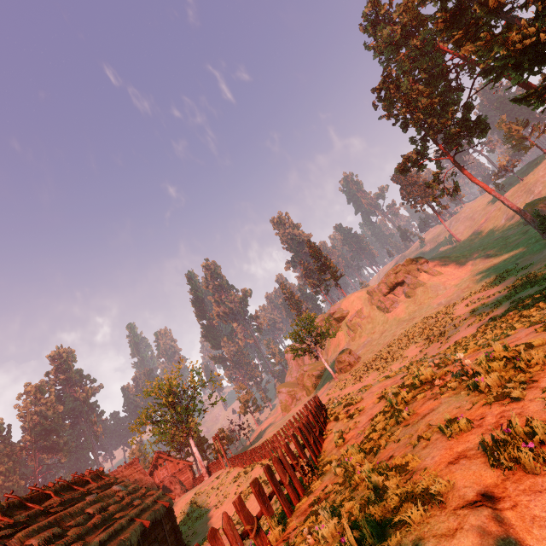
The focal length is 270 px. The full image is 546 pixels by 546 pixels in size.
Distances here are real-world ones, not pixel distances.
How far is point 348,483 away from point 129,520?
17.2 metres

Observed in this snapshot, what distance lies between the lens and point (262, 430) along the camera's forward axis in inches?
2319

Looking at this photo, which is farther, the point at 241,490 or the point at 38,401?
the point at 38,401

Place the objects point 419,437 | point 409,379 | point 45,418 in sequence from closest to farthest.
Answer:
point 419,437, point 409,379, point 45,418

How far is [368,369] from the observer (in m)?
32.1

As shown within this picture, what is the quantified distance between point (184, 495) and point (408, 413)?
38440 millimetres

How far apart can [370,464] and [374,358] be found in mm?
31099

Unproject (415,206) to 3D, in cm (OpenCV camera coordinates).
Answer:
(3639, -1694, 6994)

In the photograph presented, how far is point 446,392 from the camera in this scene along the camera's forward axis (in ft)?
21.7

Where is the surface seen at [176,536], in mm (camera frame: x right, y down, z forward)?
(-7060, 19191, 19906)

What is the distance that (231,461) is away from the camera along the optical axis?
2995cm

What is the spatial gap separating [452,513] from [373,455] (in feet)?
11.4

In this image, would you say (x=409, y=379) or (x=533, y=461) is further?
(x=409, y=379)

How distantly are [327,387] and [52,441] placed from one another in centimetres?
8232

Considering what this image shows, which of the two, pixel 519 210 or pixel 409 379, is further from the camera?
pixel 519 210

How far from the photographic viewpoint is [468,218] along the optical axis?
7538 centimetres

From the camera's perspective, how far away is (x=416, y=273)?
4716 cm

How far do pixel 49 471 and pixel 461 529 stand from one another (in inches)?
4057

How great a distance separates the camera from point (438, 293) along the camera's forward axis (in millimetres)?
39875

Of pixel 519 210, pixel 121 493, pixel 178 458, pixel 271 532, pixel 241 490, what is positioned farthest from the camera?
pixel 178 458

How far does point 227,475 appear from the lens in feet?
94.0

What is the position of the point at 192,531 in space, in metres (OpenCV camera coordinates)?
(-6.57, 21.10, 22.25)

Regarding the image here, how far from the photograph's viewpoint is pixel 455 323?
81.5ft
